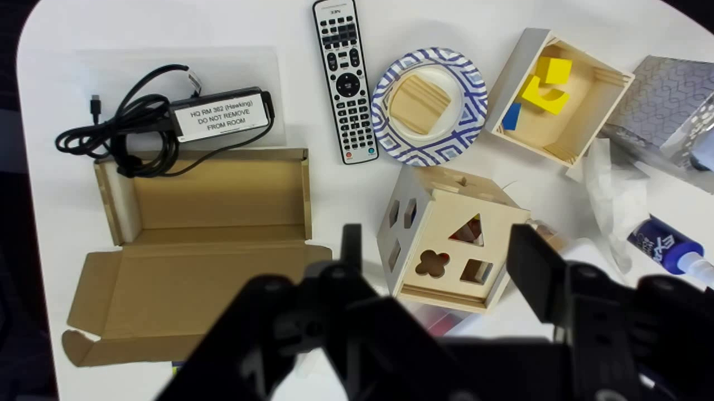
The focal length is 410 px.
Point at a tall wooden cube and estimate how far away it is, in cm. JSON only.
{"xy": [441, 223], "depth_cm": 49.8}
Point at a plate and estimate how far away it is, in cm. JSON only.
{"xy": [472, 83], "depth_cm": 52.4}
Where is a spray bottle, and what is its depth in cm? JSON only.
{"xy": [657, 242], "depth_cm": 53.7}
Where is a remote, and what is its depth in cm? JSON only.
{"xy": [347, 83], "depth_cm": 51.9}
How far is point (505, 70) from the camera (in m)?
0.540
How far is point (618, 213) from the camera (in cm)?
57.1
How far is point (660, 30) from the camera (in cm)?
54.2
